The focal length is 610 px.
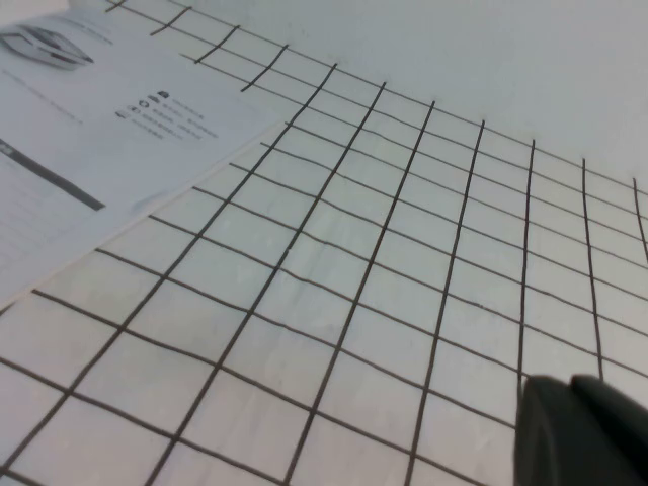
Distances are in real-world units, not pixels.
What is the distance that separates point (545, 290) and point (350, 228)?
0.13 m

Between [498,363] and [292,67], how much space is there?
0.30m

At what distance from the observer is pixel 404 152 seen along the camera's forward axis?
1.549 feet

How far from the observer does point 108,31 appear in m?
0.47

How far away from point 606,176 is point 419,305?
27.3 centimetres

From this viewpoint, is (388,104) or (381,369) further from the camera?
(388,104)

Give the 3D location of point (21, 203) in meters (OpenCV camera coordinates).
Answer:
(-0.158, -0.028, 0.327)

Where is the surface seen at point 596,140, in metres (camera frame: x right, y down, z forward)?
(0.235, -0.099, 0.530)

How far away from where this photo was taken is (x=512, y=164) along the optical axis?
1.655ft

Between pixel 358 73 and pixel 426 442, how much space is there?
351 millimetres

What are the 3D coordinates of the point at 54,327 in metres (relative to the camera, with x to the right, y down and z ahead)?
(-0.122, 0.032, 0.282)

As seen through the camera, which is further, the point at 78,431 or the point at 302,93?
the point at 302,93

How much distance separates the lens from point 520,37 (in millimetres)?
493

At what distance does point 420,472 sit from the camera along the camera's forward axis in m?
0.28

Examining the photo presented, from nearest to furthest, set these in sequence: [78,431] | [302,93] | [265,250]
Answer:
[78,431], [265,250], [302,93]

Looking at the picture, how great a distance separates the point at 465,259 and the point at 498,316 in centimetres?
4.7

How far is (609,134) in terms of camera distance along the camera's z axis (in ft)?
1.72

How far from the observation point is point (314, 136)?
1.486 feet

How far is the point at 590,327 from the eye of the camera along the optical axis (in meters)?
0.39

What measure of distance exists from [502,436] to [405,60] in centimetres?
34.1

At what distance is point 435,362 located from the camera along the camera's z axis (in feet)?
1.09

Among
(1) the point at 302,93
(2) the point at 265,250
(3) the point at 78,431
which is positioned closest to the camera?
(3) the point at 78,431

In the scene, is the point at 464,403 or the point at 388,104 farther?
the point at 388,104
